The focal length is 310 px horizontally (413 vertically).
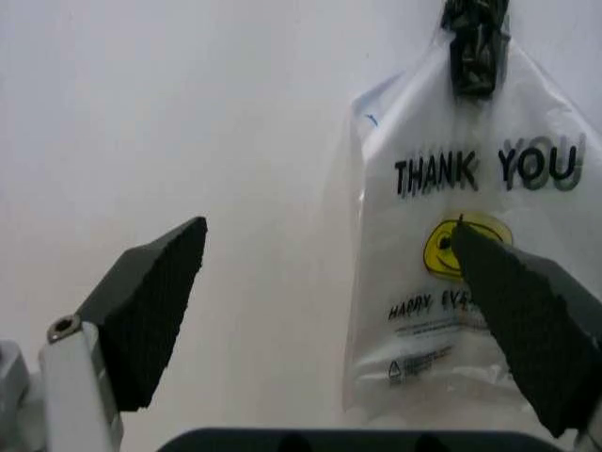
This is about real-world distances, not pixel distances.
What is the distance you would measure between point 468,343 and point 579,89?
11.64 inches

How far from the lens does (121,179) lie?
1.293ft

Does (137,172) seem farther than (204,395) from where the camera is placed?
No

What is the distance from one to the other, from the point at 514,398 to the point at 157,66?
1.883 feet

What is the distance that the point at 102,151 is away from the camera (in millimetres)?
385

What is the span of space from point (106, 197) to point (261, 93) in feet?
0.738

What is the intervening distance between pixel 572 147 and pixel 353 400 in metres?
0.350

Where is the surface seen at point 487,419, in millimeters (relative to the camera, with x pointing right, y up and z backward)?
(296, -227, -480)

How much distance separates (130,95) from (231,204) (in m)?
0.157

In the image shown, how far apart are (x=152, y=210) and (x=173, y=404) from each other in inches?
9.07

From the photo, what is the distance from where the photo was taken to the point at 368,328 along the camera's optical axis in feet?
1.272

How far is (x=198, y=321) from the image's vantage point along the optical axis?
444mm

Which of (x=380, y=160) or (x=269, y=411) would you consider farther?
(x=269, y=411)

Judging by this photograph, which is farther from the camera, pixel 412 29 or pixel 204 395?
pixel 204 395

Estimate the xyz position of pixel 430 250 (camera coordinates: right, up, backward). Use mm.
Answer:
(177, -23, -414)

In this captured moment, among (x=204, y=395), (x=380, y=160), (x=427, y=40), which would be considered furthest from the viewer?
(x=204, y=395)

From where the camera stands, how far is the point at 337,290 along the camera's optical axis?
17.71 inches

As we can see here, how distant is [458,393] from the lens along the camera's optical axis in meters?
0.448

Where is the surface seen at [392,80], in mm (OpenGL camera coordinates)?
(117, 138, -384)

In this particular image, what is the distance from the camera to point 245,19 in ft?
1.200

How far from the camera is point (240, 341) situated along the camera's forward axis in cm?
45.5

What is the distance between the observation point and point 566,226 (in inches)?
14.84

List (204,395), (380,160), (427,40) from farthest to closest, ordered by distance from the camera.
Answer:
(204,395) > (427,40) > (380,160)
